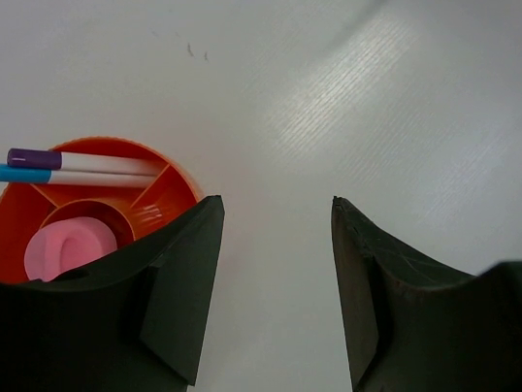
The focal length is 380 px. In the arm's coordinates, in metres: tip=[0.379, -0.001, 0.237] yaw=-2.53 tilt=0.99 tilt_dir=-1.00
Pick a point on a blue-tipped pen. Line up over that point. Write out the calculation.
Blue-tipped pen: at (65, 177)
Spot straight below the gripper: (269, 205)
Offset right in the picture ≈ -0.147 m
Offset up in the picture ≈ 0.021 m
Picture right, in the arm's axes = (cos(yaw), sin(yaw)) = (cos(-2.53), sin(-2.53)) = (-0.819, -0.574)
Picture up, in the arm's axes = (-sin(yaw), cos(yaw)) = (0.574, -0.819)
Move = offset right * picture right + offset up * picture up = -0.147 * (-0.819, -0.574) + 0.021 * (0.574, -0.819) = (0.132, 0.067) m
New position = tip + move = (0.379, -0.001) + (0.132, 0.067) = (0.511, 0.066) m
Length of the move = sqrt(0.132^2 + 0.067^2) = 0.148 m
Lined up already (within 0.02 m)? 0.148 >= 0.02, so no
